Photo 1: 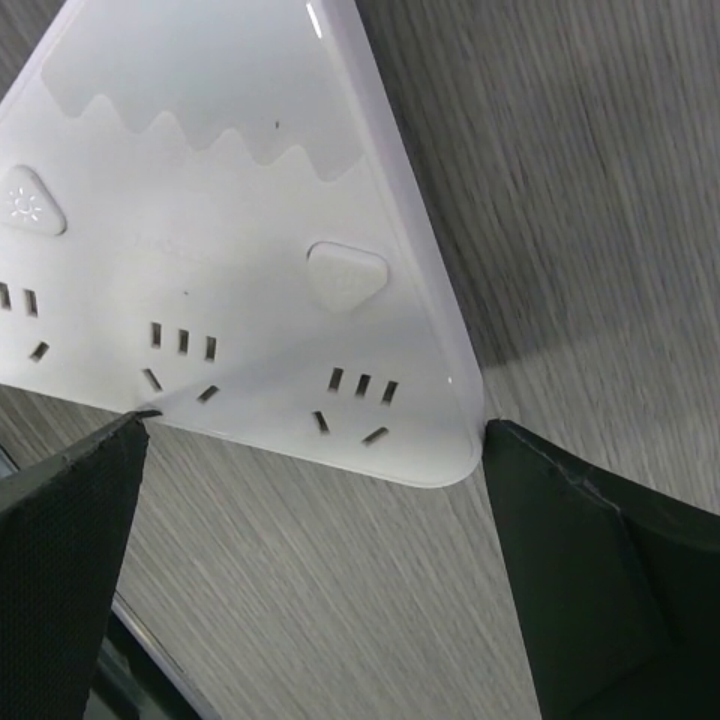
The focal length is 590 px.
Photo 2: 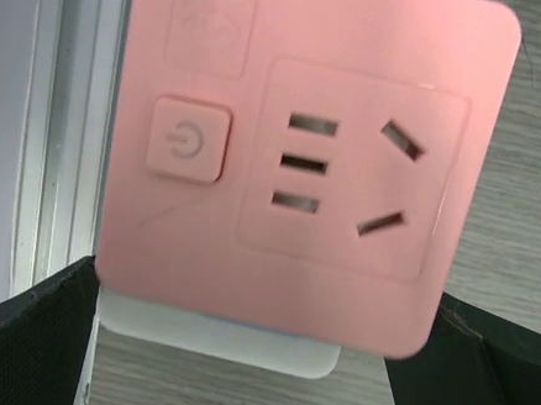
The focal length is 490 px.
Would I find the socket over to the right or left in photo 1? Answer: left
